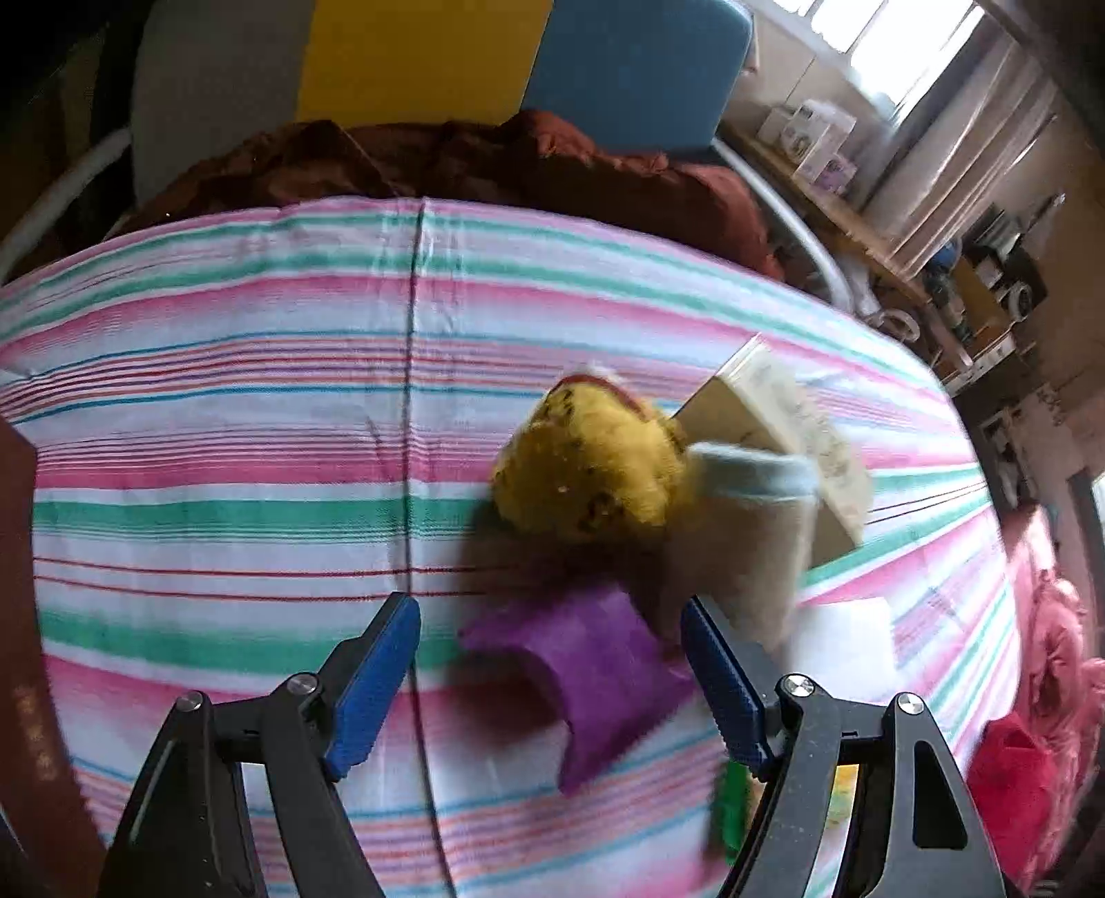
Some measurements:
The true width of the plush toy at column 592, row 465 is 5.1 cm.
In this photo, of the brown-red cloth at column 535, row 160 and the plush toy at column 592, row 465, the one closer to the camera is the plush toy.
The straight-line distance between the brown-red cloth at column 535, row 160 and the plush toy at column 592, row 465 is 44.3 cm.
